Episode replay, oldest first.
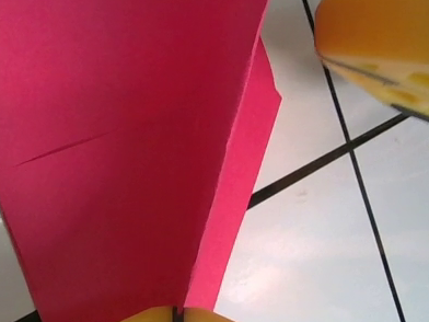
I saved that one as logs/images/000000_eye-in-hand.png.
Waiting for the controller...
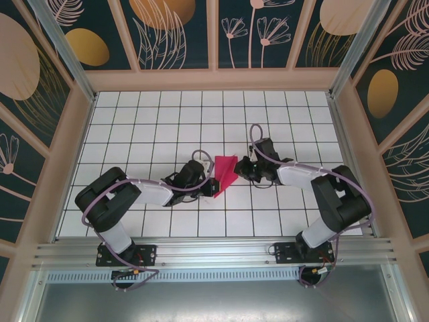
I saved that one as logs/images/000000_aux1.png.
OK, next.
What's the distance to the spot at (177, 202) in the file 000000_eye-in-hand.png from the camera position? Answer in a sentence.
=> Along the camera's viewing axis, the spot at (177, 202) in the file 000000_eye-in-hand.png is 11.0 cm out.
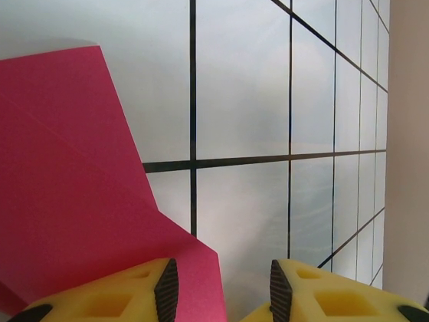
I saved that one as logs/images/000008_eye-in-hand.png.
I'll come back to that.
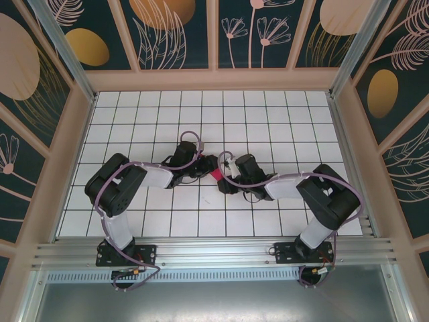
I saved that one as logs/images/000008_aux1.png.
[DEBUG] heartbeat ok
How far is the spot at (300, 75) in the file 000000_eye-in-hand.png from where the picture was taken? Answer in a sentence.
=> The camera is separated from the spot at (300, 75) in the file 000000_eye-in-hand.png by 17.1 cm.
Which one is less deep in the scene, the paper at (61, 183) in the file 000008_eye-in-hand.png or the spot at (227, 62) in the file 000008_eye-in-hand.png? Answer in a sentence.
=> Depth-wise, of the paper at (61, 183) in the file 000008_eye-in-hand.png and the spot at (227, 62) in the file 000008_eye-in-hand.png, the nearer is the paper at (61, 183) in the file 000008_eye-in-hand.png.
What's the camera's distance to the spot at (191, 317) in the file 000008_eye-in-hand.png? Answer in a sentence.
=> The estimated depth of the spot at (191, 317) in the file 000008_eye-in-hand.png from the camera is 11.8 cm.
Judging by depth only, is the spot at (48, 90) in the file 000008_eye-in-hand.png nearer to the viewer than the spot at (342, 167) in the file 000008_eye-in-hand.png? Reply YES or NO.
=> YES
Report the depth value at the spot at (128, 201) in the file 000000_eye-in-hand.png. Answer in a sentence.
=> The camera is separated from the spot at (128, 201) in the file 000000_eye-in-hand.png by 10.4 cm.
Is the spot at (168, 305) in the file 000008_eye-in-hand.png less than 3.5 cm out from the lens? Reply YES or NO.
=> NO
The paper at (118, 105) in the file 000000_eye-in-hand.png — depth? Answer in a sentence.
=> Looking through the camera, the paper at (118, 105) in the file 000000_eye-in-hand.png is about 10.8 cm away.
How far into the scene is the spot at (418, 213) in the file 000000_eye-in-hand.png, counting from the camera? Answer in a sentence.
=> The distance from the camera to the spot at (418, 213) in the file 000000_eye-in-hand.png comes out to 22.0 cm.
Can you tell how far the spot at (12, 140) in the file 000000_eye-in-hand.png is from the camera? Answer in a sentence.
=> The spot at (12, 140) in the file 000000_eye-in-hand.png is at a depth of 9.4 cm.
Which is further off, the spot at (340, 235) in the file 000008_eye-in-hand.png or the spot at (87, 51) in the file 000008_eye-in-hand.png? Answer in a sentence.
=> Of the spot at (340, 235) in the file 000008_eye-in-hand.png and the spot at (87, 51) in the file 000008_eye-in-hand.png, the more distant from the viewpoint is the spot at (340, 235) in the file 000008_eye-in-hand.png.
